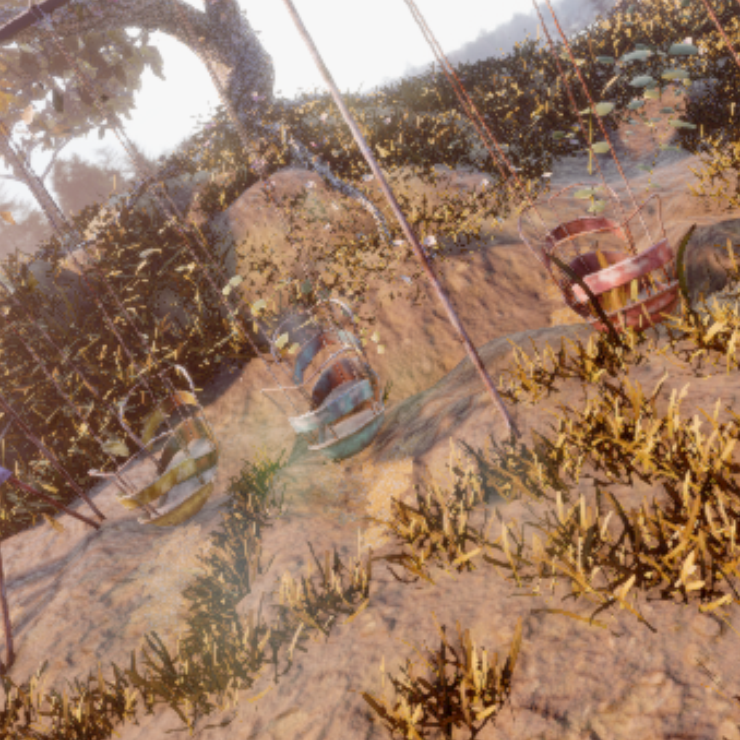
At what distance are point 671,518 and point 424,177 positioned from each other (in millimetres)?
10981

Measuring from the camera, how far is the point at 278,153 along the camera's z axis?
56.0 ft

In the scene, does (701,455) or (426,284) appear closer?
(701,455)

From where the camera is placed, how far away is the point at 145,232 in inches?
618

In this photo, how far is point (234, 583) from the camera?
7.31 m

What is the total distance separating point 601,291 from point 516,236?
5.57m

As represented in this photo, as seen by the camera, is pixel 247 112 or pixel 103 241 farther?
pixel 247 112

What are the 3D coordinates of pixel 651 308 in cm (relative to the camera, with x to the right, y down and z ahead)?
(273, -66, 712)

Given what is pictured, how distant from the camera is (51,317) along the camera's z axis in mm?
13756

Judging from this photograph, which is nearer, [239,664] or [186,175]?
[239,664]

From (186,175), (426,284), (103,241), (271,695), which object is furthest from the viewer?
(186,175)

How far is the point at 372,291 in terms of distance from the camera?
1242 cm

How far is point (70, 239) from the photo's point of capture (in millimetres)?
19595

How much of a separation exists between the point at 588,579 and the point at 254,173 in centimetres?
1430

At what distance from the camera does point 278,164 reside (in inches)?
697

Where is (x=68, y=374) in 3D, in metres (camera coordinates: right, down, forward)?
(-6.20, 0.03, 13.98)

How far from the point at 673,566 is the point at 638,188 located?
1050 centimetres

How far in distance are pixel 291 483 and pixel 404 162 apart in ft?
28.3

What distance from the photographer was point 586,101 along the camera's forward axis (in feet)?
56.6

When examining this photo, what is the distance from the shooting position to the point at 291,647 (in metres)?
5.42

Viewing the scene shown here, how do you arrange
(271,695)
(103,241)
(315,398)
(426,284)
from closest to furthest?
(271,695) < (315,398) < (426,284) < (103,241)

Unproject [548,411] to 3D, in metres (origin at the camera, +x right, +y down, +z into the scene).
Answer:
(1.54, 0.30, 6.47)

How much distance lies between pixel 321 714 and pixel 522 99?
55.5 ft
